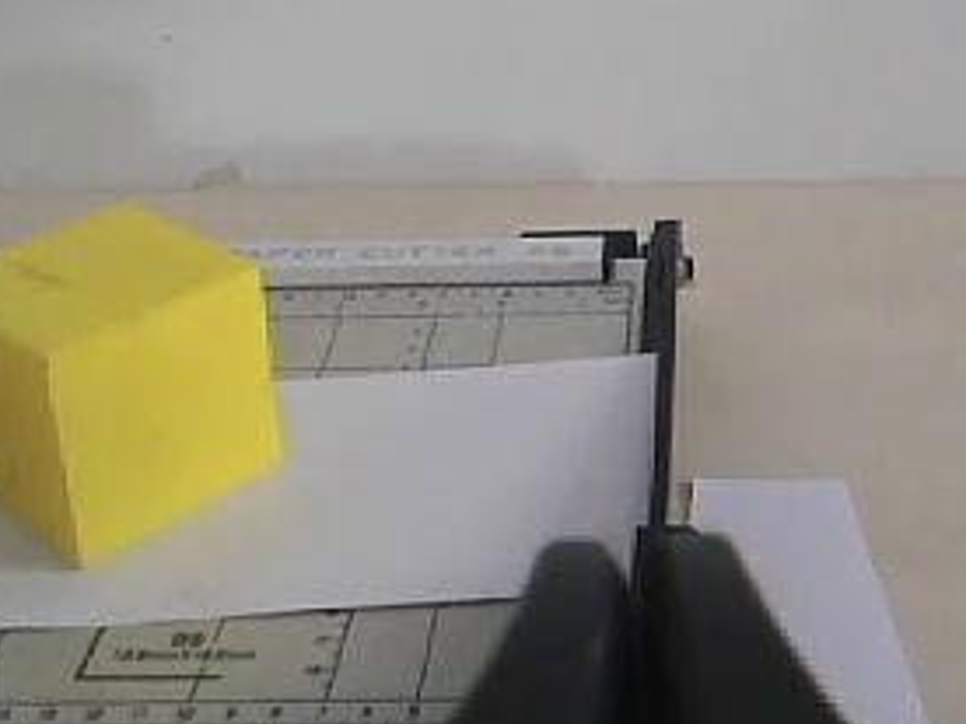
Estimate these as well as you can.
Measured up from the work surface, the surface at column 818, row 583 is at 0.0 cm.
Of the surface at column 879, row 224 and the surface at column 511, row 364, the surface at column 511, row 364 is higher.
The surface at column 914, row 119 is 2.6 cm above the work surface.
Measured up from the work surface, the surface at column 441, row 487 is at 3.2 cm.
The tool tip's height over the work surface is 21.4 cm.
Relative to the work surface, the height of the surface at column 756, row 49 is 5.7 cm.
